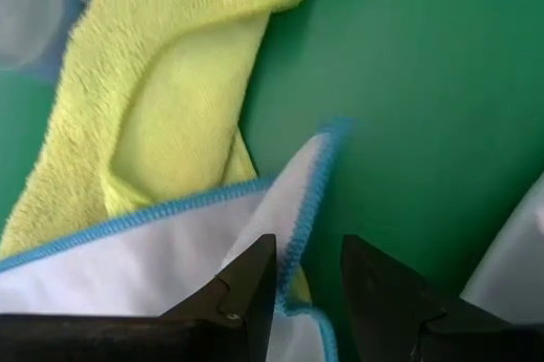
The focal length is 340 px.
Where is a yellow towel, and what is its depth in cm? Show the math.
Location: (144, 147)
Edges: (55, 106), (246, 154)
Size in pixels = √((246 − 55)² + (154 − 106)²) = 197 px
True size ≈ 8.8 cm
Depth = focal length × true size / size in pixels = 340 × 8.8 / 197 = 15.2 cm
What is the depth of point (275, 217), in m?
0.12
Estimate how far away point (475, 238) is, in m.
0.14
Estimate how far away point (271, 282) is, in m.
0.09
